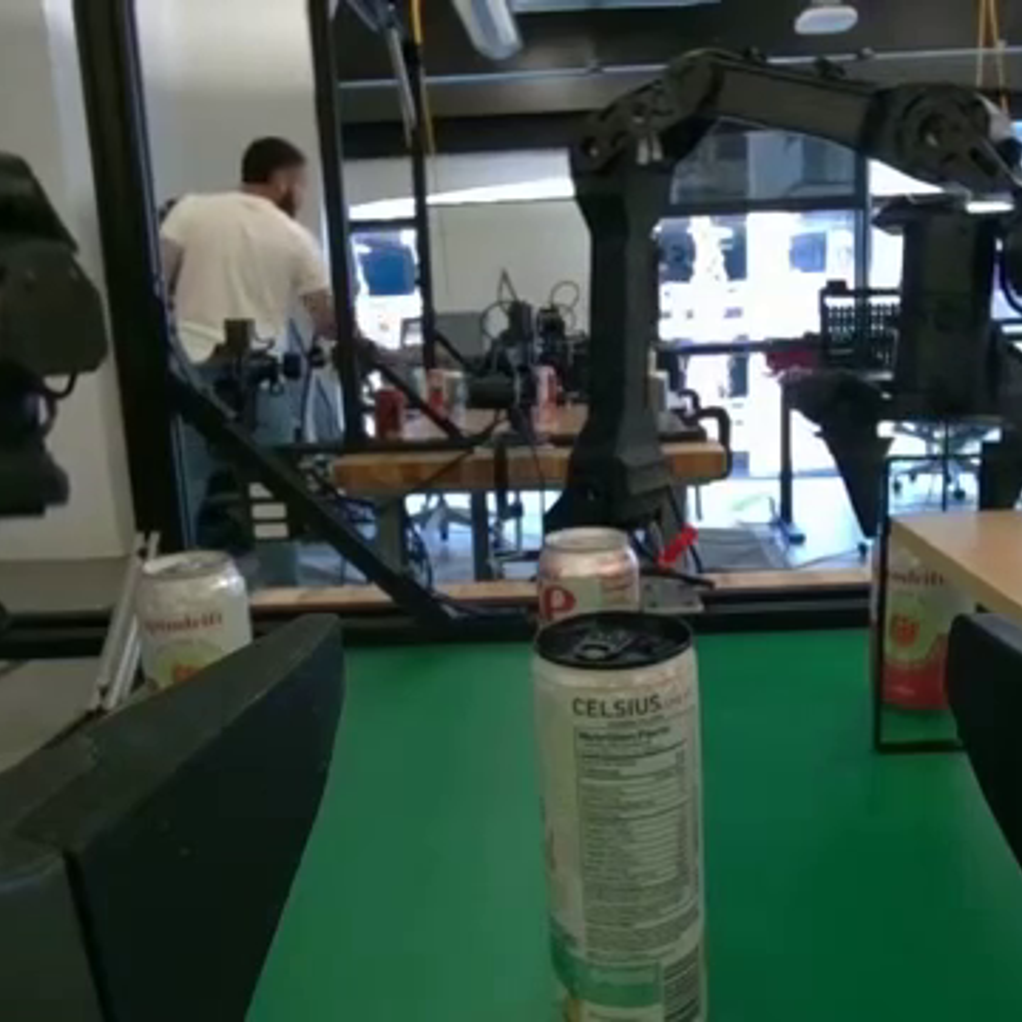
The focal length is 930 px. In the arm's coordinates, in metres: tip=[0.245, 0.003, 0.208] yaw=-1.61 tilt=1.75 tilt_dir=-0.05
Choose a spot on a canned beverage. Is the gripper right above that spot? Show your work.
Canned beverage: at (614, 657)
Spot straight below the gripper: below the picture
Offset right in the picture ≈ -0.002 m
Offset up in the picture ≈ 0.162 m
Picture right, in the arm's axes = (cos(yaw), sin(yaw)) = (cos(-1.61), sin(-1.61)) = (-0.039, -0.999)
Picture up, in the arm's axes = (-sin(yaw), cos(yaw)) = (0.999, -0.039)
Move = offset right × picture right + offset up × picture up = -0.002 × (-0.039, -0.999) + 0.162 × (0.999, -0.039) = (0.162, -0.004) m
Goal = tip + move = (0.245, 0.003) + (0.162, -0.004) = (0.407, -0.001) m
Distance to move = √(0.162² + (-0.004)²) = 0.162 m
Lined up (within 0.02 m)? 0.162 ≥ 0.02, so no
